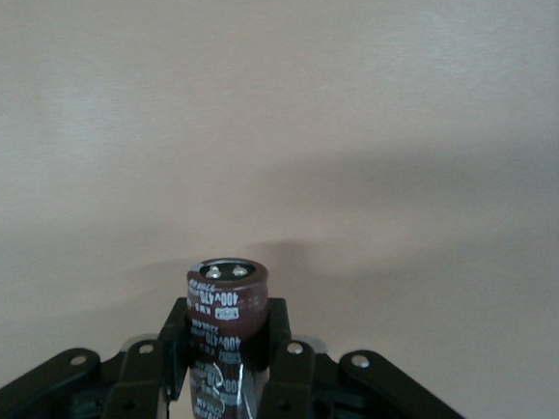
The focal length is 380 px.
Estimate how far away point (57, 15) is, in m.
0.187
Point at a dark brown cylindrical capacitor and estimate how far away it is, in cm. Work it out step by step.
Position in the image: (227, 288)
Opposite edges: (190, 338), (256, 338)
Apparent size = 256 - 190 = 66 px
True size ≈ 2.4 cm
Distance = focal length * true size / apparent size = 380 * 2.4 / 66 = 13.8 cm
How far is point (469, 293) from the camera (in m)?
0.201
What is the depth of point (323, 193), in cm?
19.5
